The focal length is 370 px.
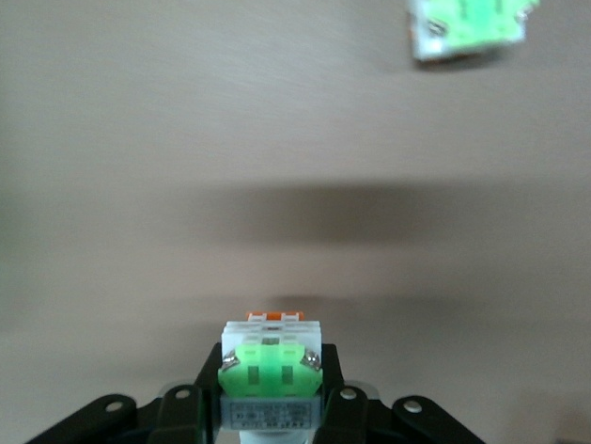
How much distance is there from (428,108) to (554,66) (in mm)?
53

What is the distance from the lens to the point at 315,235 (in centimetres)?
17.8

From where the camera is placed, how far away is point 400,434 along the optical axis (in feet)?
0.338

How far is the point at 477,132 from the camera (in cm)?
16.2

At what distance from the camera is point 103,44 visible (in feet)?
0.540

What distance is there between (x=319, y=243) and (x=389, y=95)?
0.245ft

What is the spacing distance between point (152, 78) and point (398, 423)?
0.169m

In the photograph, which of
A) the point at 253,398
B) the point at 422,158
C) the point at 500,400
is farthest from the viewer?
the point at 500,400

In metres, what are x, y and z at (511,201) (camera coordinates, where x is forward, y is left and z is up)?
(0.168, -0.100, 0.009)

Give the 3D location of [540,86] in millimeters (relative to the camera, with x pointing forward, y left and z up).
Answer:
(155, -105, 58)

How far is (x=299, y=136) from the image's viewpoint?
168 millimetres

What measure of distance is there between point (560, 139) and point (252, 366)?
161 mm

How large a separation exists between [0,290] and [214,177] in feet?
0.456

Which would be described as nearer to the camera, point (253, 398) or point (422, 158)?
point (253, 398)

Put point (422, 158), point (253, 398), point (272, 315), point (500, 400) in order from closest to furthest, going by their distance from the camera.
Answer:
point (253, 398), point (272, 315), point (422, 158), point (500, 400)

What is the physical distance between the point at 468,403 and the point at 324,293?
0.101 metres

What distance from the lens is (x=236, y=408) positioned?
12.4 centimetres

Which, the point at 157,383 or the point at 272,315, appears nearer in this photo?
the point at 272,315

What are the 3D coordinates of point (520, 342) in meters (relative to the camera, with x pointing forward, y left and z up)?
(0.184, -0.115, -0.062)

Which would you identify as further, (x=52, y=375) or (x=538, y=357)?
(x=52, y=375)

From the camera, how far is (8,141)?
179 mm

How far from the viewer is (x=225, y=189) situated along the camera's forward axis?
6.94 inches

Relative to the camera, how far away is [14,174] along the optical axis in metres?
0.182
